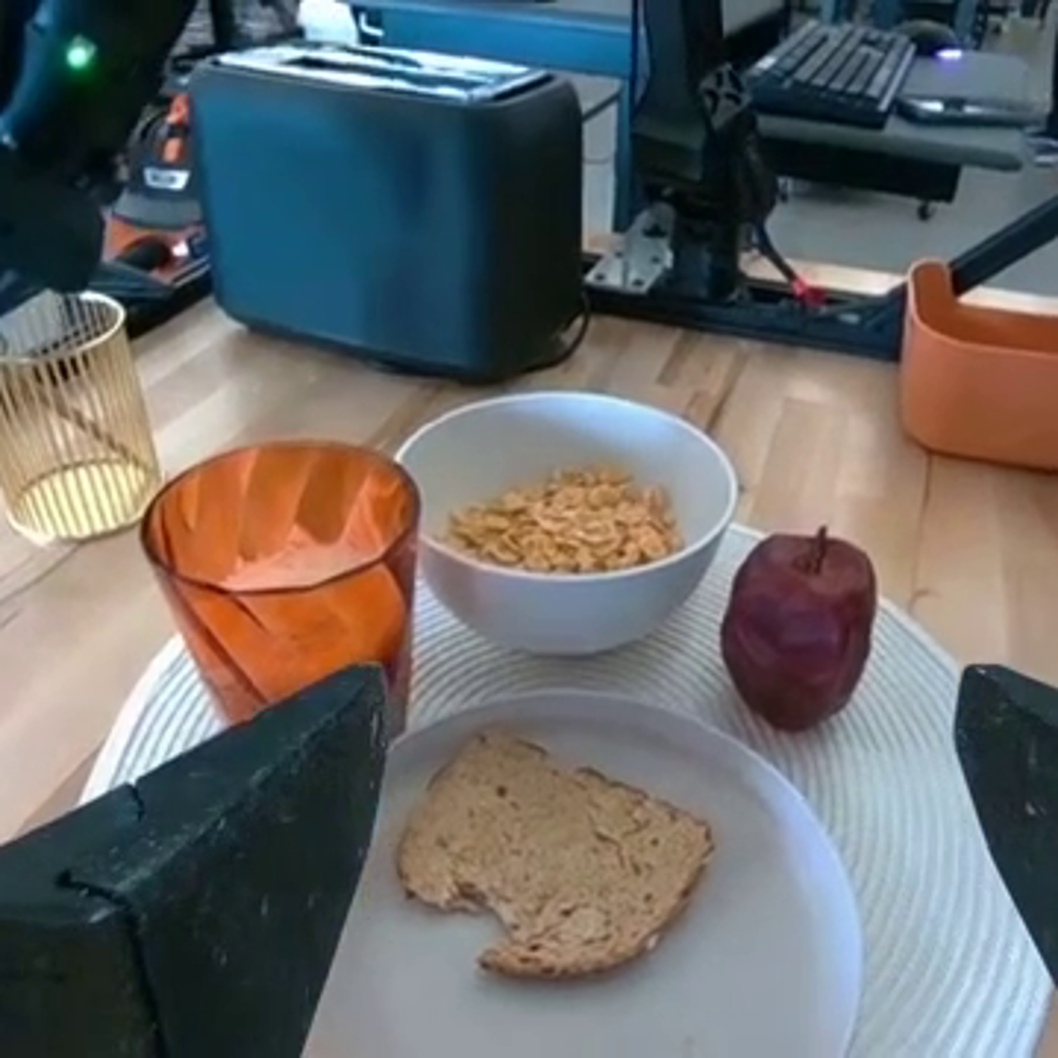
(1) How wide must the gripper open to fit around the brown bitten toast slice?
A: 0.175m
B: 0.097m
Solution: B
(2) Give the 3D distance separating the smaller smooth white plate at (742, 988) and the brown bitten toast slice at (539, 841).
A: 0.081m
B: 0.018m
C: 0.008m
D: 0.038m
Solution: A
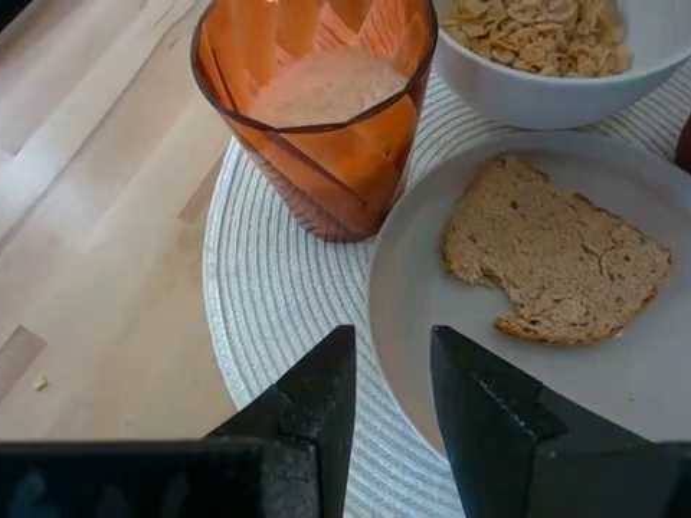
(3) How wide must the gripper open to fit around the brown toast slice?
A: 0.022m
B: 0.097m
C: 0.046m
D: 0.010m
Solution: B
(4) Give the 3D distance separating the smaller smooth white plate at (687, 380) and the bowl at (530, 101).
A: 0.142m
B: 0.096m
Solution: A
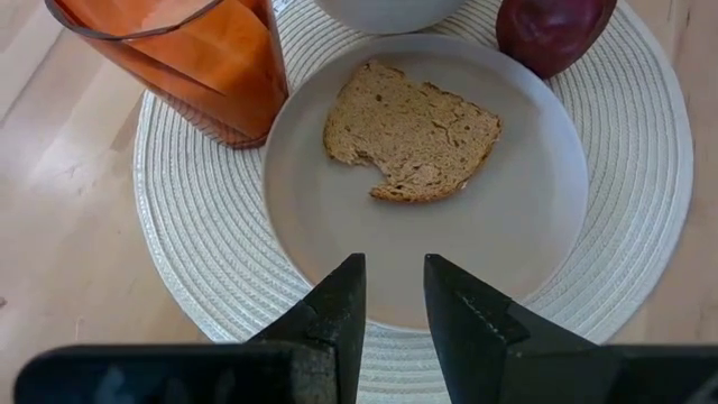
(5) Give the 3D distance separating the smaller smooth white plate at (502, 228) and the brown bitten toast slice at (402, 127).
A: 0.084m
B: 0.122m
Solution: A
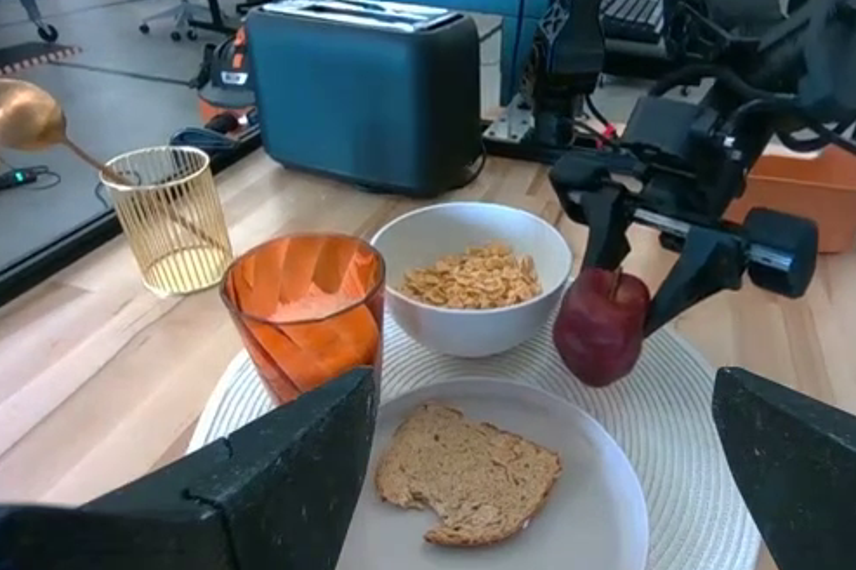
(6) Give the 3D distance separating the gold spoon at (14, 113) and the brown bitten toast slice at (462, 468).
A: 0.181m
B: 0.580m
C: 0.394m
D: 0.267m
Solution: C
